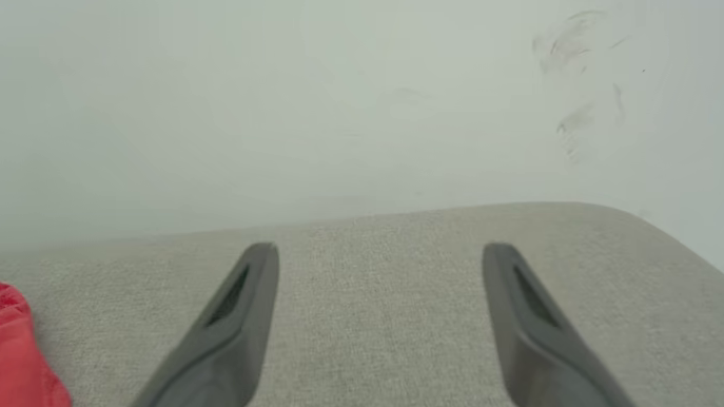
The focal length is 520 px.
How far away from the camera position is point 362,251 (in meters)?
0.391

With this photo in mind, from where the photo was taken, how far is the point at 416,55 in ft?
1.893

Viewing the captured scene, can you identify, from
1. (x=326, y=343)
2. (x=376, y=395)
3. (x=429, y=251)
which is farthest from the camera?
(x=429, y=251)

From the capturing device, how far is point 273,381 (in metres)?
0.263

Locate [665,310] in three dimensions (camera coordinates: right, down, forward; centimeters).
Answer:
(19.6, 6.9, 32.0)

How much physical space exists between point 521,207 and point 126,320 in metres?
0.345

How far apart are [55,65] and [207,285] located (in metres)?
0.347

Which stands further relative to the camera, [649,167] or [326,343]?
[649,167]

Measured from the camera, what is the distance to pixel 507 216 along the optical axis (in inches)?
17.69

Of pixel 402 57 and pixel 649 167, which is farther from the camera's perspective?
pixel 649 167

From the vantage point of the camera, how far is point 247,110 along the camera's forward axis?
57.8 centimetres

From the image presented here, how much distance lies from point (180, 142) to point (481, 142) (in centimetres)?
35.3

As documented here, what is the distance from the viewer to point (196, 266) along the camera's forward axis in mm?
379

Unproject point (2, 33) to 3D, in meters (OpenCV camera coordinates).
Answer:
(-0.362, -0.172, 0.520)

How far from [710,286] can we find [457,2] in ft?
1.232

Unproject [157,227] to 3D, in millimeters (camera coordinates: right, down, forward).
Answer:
(-247, 28, 619)

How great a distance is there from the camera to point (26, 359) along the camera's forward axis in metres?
0.254

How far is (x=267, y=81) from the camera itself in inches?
22.39

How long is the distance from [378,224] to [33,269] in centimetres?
27.4

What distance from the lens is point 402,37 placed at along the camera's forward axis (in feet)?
1.863

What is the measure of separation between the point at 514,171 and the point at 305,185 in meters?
0.265

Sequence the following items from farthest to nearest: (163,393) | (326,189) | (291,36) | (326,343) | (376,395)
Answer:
(326,189) > (291,36) > (326,343) > (376,395) > (163,393)

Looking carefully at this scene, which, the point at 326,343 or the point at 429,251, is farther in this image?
the point at 429,251
